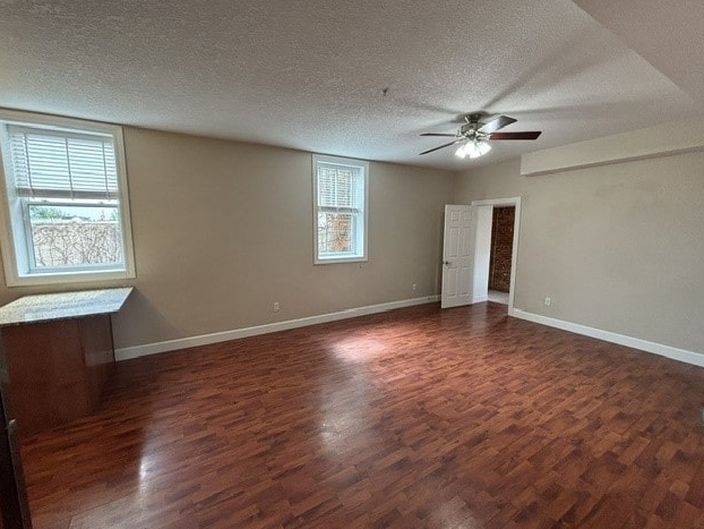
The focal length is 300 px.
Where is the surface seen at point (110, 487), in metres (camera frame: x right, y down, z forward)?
(-1.39, 1.28, 1.69)

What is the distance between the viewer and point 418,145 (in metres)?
4.01

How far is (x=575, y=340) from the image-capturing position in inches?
159

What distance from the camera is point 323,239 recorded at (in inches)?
186

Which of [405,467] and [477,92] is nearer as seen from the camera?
[405,467]

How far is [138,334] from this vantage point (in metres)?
3.40

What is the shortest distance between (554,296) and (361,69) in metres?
4.28

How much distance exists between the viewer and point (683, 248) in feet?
11.2

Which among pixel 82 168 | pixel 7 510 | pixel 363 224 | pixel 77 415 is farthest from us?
pixel 363 224

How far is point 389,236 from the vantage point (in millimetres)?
5302

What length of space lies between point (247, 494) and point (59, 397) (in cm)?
175

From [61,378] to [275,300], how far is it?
2.35 meters

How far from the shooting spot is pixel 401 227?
5408 mm

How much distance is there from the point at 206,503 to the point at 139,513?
1.07 feet

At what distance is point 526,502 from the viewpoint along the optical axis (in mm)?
1642

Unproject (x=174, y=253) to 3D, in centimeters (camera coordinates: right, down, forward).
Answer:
(-212, -13, 353)

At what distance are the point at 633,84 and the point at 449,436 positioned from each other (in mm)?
2982

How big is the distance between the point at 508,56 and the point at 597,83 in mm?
919

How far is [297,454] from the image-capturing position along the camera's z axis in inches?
77.3

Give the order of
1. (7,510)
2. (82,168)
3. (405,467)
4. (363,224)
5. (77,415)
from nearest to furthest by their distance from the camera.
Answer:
(7,510) < (405,467) < (77,415) < (82,168) < (363,224)

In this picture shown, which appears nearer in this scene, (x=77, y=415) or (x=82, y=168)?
(x=77, y=415)

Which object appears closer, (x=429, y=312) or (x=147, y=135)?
(x=147, y=135)

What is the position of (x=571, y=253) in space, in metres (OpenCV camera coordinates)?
(3.13, -0.16, 4.34)
